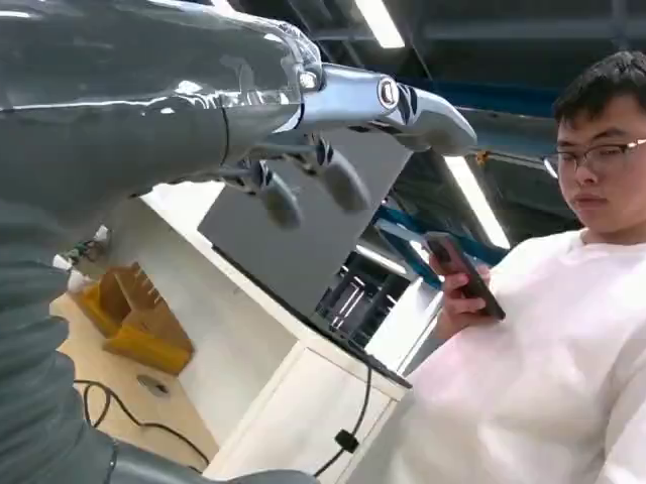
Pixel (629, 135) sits 52 centimeters from the camera.
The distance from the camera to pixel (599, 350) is 51 centimeters.
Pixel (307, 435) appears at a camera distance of 51 centimeters.
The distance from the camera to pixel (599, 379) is 50 centimeters.
